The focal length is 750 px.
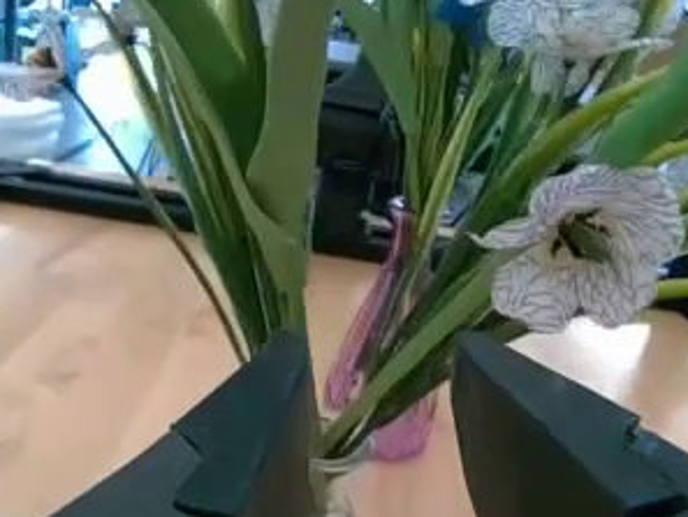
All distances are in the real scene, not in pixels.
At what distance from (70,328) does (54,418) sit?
119 millimetres

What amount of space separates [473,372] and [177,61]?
9.3 centimetres

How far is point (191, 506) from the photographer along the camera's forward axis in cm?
6.0

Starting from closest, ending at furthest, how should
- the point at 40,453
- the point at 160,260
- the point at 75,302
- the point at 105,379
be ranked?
the point at 40,453, the point at 105,379, the point at 75,302, the point at 160,260

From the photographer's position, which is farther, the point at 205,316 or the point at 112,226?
the point at 112,226

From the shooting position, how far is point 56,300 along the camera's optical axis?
0.572 m

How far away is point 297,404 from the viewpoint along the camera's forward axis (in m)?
0.084

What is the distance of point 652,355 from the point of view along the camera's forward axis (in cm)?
68.9

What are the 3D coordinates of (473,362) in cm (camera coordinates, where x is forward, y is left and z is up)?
(9.6, -1.6, -1.3)

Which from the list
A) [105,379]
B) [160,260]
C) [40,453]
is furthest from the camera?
[160,260]

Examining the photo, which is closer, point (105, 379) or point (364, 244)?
point (105, 379)

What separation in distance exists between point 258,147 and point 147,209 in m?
0.656

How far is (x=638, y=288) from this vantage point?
0.140 metres

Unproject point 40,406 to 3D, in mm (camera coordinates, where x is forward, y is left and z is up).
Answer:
(437, 180, -88)

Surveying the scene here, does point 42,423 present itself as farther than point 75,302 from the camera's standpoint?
No

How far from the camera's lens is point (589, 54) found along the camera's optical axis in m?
0.167

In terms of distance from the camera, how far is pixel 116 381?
47.9 centimetres

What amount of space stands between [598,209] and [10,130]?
241.8cm

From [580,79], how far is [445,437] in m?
0.362

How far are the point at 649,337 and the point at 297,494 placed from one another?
714 mm

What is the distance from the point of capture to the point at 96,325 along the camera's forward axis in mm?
546

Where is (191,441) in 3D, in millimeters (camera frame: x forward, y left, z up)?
(72, 15, -18)

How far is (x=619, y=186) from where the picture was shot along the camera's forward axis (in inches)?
5.39
